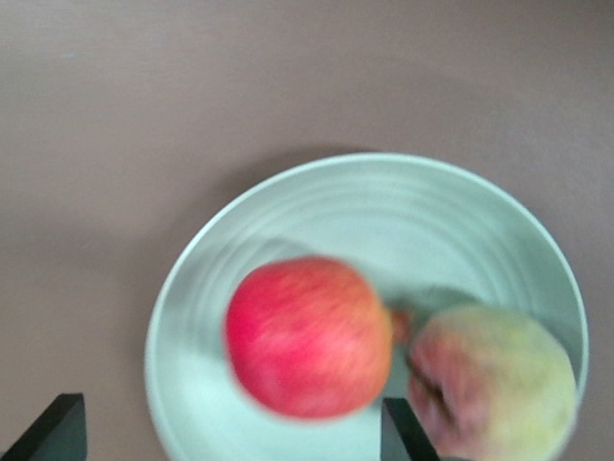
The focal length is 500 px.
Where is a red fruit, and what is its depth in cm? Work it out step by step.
Pixel: (309, 330)
Edges: (227, 310), (390, 363)
Size in pixels = √((390 - 227)² + (363 - 310)²) = 171 px
True size ≈ 7.5 cm
Depth = focal length × true size / size in pixels = 500 × 7.5 / 171 = 21.9 cm
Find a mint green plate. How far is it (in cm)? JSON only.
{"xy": [436, 235], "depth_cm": 25.9}
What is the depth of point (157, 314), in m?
0.250
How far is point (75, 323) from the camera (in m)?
0.280
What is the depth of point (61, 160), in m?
0.260
